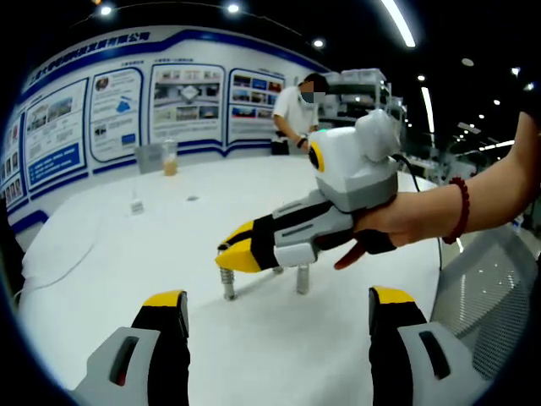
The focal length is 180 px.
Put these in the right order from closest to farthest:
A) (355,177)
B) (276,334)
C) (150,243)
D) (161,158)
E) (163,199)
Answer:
(355,177)
(276,334)
(150,243)
(163,199)
(161,158)

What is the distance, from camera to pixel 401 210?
12.9 cm

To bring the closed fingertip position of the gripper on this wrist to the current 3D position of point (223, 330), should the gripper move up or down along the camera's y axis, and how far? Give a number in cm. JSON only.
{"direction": "down", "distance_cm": 7.7}

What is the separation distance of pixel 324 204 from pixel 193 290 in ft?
0.649

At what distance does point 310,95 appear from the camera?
1333 millimetres

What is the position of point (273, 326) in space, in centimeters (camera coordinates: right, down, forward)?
(-0.1, 13.3, 16.9)

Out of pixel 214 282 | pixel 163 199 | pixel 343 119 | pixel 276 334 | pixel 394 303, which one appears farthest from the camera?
pixel 343 119

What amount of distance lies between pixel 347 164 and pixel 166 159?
0.839 meters

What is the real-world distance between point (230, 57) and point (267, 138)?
1374mm

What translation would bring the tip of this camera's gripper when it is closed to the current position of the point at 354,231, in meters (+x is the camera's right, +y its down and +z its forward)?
(0.066, -0.038, 0.028)

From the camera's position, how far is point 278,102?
4.545ft

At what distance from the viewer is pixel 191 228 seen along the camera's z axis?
34.6 cm

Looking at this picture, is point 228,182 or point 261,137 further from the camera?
point 261,137

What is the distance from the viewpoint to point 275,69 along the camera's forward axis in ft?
7.122

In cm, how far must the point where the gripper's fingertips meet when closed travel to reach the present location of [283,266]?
2.8

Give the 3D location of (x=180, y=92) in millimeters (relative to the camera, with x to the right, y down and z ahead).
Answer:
(-1095, -1330, 1557)

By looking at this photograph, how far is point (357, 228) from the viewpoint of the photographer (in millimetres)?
141

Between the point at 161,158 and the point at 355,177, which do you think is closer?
the point at 355,177

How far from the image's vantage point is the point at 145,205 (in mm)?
434

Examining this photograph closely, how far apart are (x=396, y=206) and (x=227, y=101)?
7.930 ft

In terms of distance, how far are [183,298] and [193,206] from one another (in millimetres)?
397

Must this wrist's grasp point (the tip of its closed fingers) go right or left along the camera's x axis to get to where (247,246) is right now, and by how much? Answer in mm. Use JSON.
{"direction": "left", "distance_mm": 27}

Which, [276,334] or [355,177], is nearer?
[355,177]

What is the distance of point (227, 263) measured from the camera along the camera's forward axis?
16.0 cm

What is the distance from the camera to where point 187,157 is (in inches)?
77.66

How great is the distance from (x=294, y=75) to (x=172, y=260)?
10.506 feet

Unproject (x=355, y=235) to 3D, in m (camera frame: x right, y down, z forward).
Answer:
(0.086, 0.030, 0.175)
